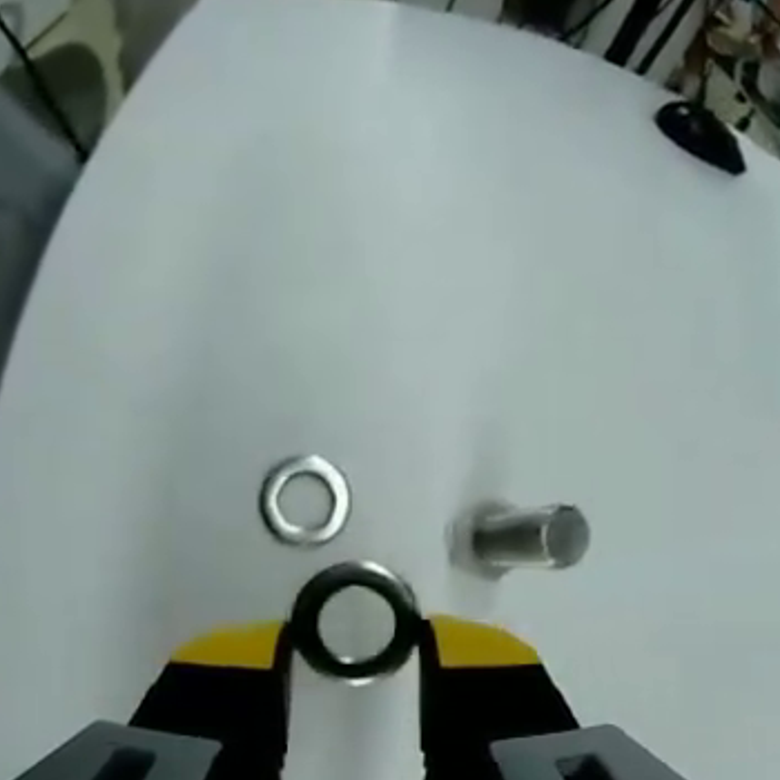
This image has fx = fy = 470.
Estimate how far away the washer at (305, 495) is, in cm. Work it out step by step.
Actual span ~ 3.5 cm
Edges: (305, 455), (305, 544)
Span in pixels = 544 - 455 = 89 px
Depth = focal length * actual span / span in pixels = 470 * 3.5 / 89 = 18.5 cm
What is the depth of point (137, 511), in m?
0.175
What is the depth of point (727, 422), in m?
0.208
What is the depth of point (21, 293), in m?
0.207
